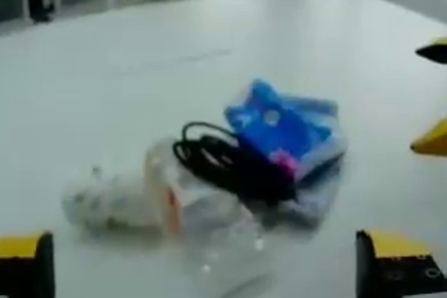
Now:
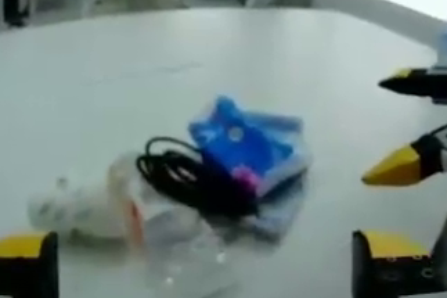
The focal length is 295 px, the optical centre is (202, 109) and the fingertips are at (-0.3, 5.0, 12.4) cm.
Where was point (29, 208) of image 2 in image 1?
[63, 198]
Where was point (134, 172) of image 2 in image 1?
[171, 158]
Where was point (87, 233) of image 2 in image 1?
[123, 221]
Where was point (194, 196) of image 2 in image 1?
[232, 180]
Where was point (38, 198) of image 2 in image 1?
[72, 188]
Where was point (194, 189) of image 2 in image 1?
[232, 173]
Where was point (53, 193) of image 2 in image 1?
[87, 182]
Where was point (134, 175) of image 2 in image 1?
[171, 161]
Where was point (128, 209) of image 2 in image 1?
[165, 196]
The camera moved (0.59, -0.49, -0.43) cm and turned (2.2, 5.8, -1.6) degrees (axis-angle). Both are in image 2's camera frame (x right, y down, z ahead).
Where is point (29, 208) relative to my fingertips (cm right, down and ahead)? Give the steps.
Same point in image 1: (63, 198)
Lens distortion: too large to triangulate
Depth by eye ≈ 21.4 cm
Right of the camera ≈ -15.1 cm
Down from the camera ≈ 8.6 cm
From the fingertips = (right, down, depth) - fingertips = (-15.1, 8.6, 21.4) - (-0.3, 5.0, 12.4) = (-14.8, 3.6, 9.0) cm
Would closing now pinch that exact spot? no
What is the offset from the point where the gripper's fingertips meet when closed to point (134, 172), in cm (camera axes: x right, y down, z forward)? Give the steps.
Same point in image 1: (171, 158)
Lens distortion: small
With the camera's turn undone = (171, 158) rotated by (-2.2, -5.8, 1.6) degrees = (138, 169)
Parallax in x = 138 - 134 = 4 px, too small to triangulate
Depth by eye ≈ 26.4 cm
Right of the camera ≈ -6.3 cm
Down from the camera ≈ 5.8 cm
From the fingertips = (right, down, depth) - fingertips = (-6.3, 5.8, 26.4) - (-0.3, 5.0, 12.4) = (-6.0, 0.8, 14.0) cm
Would closing now pinch that exact spot? no
